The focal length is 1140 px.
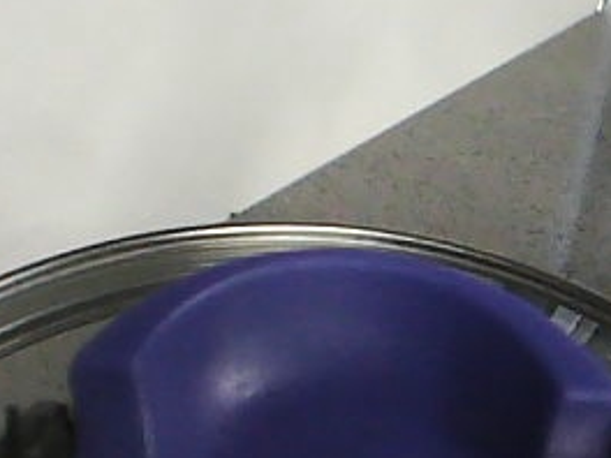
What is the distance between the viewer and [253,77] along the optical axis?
51.0 centimetres

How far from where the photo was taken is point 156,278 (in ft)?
0.656

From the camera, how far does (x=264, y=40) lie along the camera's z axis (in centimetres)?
50.4

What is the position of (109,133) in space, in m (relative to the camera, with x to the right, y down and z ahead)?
(-0.078, -0.038, 0.455)

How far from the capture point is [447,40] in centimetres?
62.4

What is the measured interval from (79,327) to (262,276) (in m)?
0.077

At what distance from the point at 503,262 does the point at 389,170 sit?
37.4 centimetres

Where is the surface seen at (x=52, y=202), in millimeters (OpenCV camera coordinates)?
(-98, -11, 446)

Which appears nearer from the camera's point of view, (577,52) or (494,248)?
(494,248)

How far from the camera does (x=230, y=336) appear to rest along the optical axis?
0.407ft

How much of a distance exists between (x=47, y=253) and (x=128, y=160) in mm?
49

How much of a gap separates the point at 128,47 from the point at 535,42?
13.36 inches

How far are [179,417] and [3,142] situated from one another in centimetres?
31.7

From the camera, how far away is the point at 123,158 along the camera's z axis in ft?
1.535

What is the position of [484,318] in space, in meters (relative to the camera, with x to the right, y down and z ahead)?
(0.019, 0.010, 0.123)

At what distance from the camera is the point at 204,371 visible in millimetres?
122

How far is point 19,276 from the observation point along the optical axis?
0.647 ft

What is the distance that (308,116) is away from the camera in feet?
1.821
